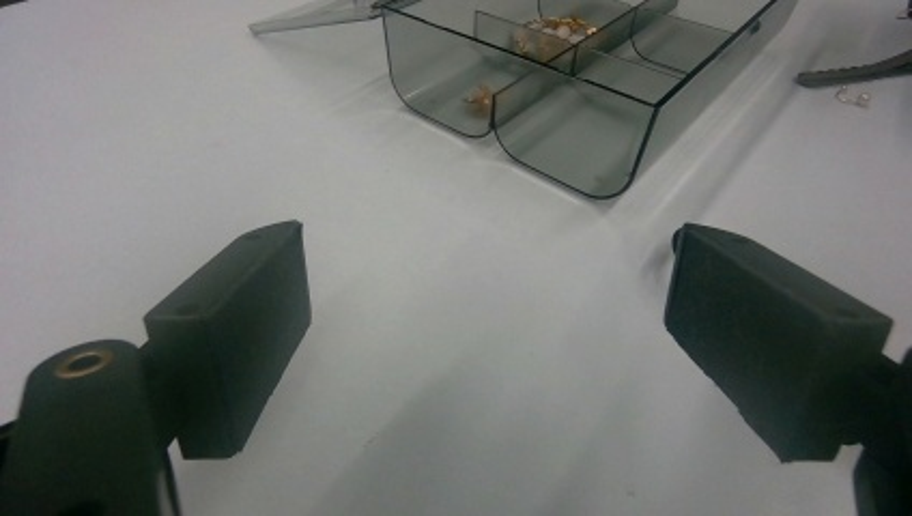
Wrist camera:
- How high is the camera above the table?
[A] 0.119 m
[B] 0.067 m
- [A]
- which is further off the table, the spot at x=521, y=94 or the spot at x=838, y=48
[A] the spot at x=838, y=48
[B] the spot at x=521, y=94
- [B]
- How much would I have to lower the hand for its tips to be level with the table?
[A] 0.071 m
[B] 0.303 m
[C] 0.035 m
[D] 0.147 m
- [C]
